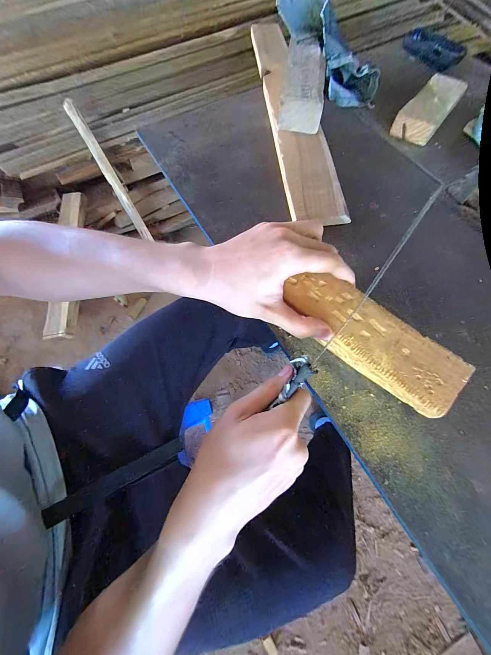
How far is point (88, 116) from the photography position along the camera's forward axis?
100.5 centimetres

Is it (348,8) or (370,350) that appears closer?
(370,350)

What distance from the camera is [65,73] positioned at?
91.0 centimetres

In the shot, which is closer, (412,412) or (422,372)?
(422,372)

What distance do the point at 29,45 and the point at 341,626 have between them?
2.153m

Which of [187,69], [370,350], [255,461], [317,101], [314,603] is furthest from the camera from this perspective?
[187,69]

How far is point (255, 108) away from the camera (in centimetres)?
40.8

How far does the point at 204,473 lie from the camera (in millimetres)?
188

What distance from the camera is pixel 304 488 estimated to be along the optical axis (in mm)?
556

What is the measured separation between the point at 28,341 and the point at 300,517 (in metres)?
1.218

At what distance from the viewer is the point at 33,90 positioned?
91.1 cm

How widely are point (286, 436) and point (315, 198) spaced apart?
28.5cm

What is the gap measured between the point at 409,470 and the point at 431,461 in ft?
0.070

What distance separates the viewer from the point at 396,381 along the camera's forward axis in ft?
0.655

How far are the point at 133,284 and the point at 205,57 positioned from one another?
128.5 centimetres

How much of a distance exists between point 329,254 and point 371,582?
1.049 meters

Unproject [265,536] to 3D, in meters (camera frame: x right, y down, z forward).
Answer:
(0.038, 0.401, 0.469)

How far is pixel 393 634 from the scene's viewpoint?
0.716 metres

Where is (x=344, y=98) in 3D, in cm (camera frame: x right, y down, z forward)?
(16.3, -37.6, 40.1)

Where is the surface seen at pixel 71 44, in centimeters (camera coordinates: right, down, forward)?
(-63.9, -104.0, 89.9)

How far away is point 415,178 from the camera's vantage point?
350 mm

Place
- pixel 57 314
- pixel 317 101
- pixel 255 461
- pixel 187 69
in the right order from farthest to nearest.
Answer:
pixel 187 69
pixel 57 314
pixel 317 101
pixel 255 461
